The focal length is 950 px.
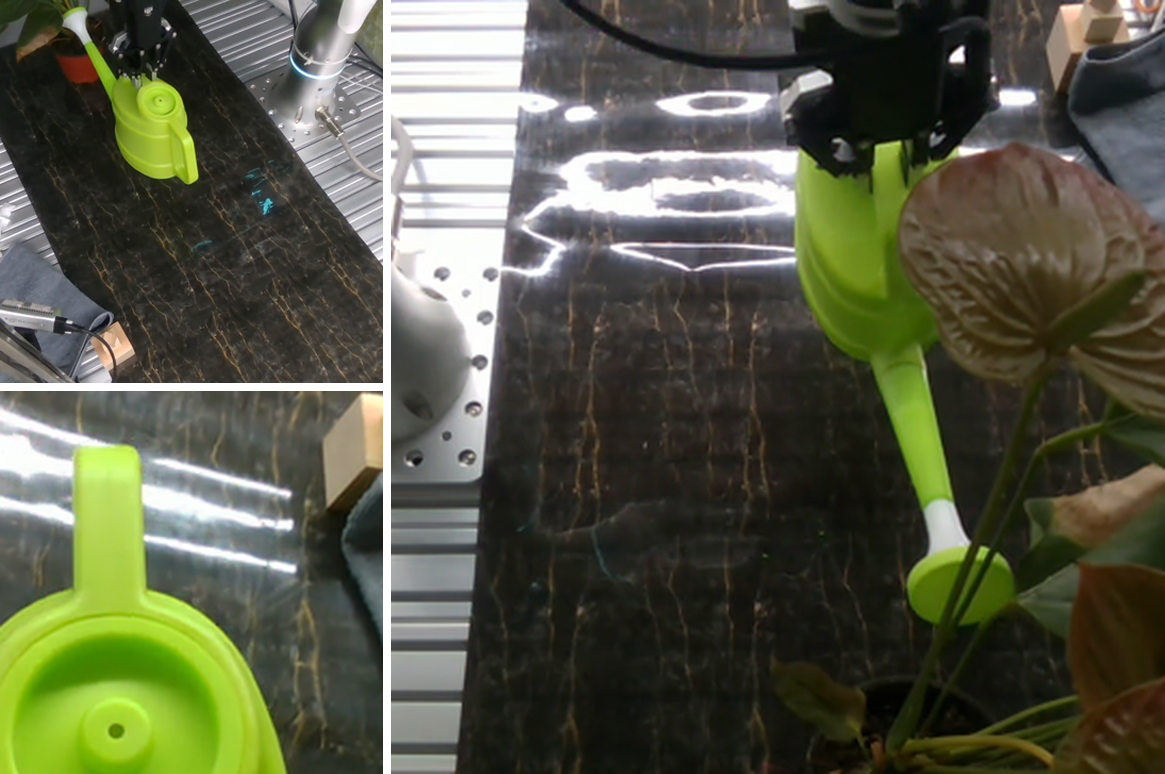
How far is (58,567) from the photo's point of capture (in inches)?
24.31

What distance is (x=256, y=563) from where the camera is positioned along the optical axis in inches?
26.39

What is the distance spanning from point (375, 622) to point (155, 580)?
162 mm

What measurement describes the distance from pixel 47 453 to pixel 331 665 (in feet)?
0.79

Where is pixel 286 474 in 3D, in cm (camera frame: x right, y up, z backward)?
(6.9, 7.9, -71.2)

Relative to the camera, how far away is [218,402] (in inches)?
28.31

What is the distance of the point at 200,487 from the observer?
68.1 centimetres

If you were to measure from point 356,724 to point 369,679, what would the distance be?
3.5 centimetres

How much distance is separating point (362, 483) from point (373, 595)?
0.08 meters

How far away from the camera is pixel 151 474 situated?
26.38 inches

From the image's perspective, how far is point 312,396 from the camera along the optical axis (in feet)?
2.46

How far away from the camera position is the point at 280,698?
632mm

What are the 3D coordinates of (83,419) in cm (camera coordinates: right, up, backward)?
(-7.6, 11.3, -67.2)

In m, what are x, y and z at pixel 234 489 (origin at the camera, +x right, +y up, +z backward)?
(0.030, 0.066, -0.690)

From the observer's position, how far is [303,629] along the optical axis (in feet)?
2.17

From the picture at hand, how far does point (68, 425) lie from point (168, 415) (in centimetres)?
7.7

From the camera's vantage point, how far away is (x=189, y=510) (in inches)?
26.40
